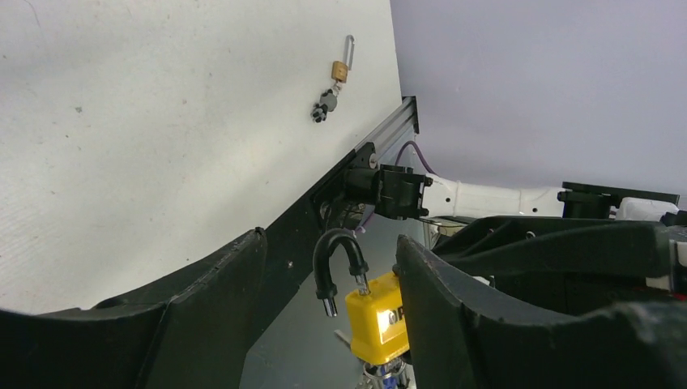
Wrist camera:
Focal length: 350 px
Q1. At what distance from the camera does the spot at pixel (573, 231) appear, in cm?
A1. 16.1 cm

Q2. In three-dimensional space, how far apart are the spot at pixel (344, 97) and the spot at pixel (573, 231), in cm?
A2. 47.2 cm

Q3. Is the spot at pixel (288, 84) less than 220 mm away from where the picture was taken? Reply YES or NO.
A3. NO

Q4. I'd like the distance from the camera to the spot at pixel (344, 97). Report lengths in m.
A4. 0.583 m

